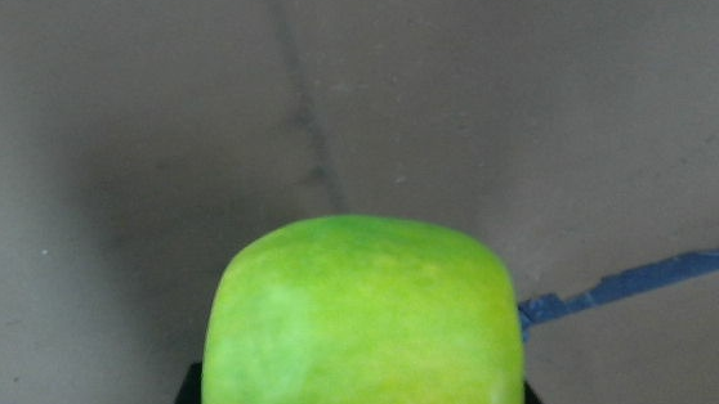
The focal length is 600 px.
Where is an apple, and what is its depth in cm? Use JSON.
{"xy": [365, 353], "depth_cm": 11.2}
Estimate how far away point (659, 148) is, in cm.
19.7
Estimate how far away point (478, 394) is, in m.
0.115
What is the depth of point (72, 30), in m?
0.185
